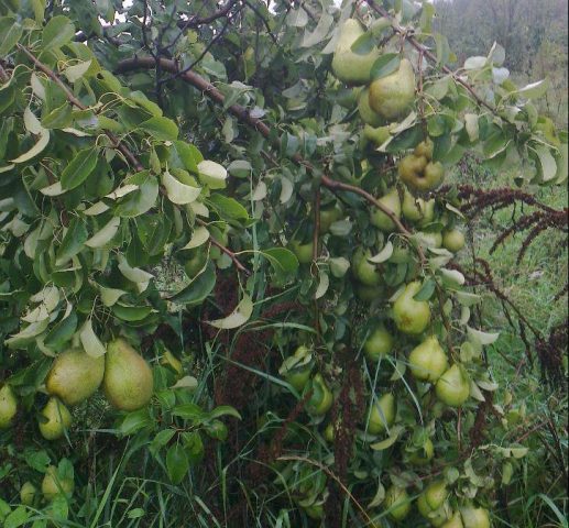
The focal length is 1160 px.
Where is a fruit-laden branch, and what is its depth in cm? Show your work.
Position in the image: (256, 125)
Edge pixels: (133, 57), (424, 255)
Apparent size = √((424 - 133)² + (255 - 57)²) = 352 px
Physical size ≈ 57.7 cm
Depth = focal length × physical size / apparent size = 1160 × 57.7 / 352 = 190.1 cm
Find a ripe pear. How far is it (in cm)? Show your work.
Position in the image: (127, 376)
Edge pixels: (117, 339), (134, 409)
Apparent size = √((134 - 117)² + (409 - 339)²) = 72 px
Physical size ≈ 9.2 cm
Depth = focal length × physical size / apparent size = 1160 × 9.2 / 72 = 148.2 cm
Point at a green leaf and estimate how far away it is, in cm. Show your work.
Position in the image: (72, 241)
Edge pixels: (58, 265), (81, 220)
Apparent size = √((81 - 58)² + (265 - 220)²) = 51 px
Physical size ≈ 5.9 cm
Depth = focal length × physical size / apparent size = 1160 × 5.9 / 51 = 134.2 cm
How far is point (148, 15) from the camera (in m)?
2.157
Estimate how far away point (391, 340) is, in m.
1.842
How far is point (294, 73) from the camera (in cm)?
210.1
